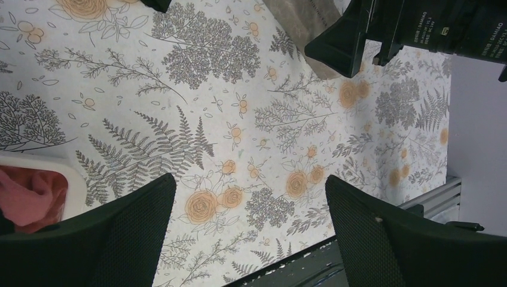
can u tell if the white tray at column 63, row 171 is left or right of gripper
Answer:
It's left for the white tray at column 63, row 171.
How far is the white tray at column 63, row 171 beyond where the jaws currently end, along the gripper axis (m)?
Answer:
The white tray at column 63, row 171: 0.010 metres.
